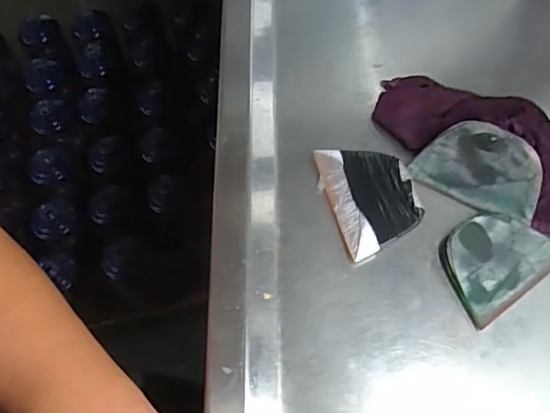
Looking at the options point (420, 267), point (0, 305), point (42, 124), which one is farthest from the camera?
point (42, 124)

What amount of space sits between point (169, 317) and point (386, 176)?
2.168 ft

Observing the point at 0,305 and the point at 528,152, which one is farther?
the point at 528,152

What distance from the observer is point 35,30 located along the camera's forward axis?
3.456ft

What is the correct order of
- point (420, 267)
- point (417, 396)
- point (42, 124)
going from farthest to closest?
point (42, 124), point (420, 267), point (417, 396)

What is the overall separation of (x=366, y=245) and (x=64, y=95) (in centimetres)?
80.4

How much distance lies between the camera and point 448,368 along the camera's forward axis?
322 millimetres

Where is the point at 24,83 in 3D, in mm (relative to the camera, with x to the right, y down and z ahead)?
(-467, -227, 989)

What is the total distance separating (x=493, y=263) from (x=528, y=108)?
12.4 cm

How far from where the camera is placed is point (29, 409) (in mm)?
254

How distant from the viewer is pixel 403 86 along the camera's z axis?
419 mm

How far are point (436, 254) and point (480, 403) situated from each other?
9.6cm

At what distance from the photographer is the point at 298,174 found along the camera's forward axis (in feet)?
1.271

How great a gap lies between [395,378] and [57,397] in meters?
0.192

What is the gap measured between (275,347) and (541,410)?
0.531 feet

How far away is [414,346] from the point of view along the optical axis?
327mm

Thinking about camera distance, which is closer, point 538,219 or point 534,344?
point 534,344

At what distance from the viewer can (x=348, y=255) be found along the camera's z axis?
35.5 centimetres

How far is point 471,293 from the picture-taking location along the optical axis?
13.46 inches

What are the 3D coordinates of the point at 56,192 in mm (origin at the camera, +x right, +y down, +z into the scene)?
(-369, -23, 886)

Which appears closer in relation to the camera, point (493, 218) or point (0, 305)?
point (0, 305)

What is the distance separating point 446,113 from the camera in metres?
0.404

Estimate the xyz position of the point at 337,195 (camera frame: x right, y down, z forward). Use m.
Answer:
(0.043, -0.007, 0.373)
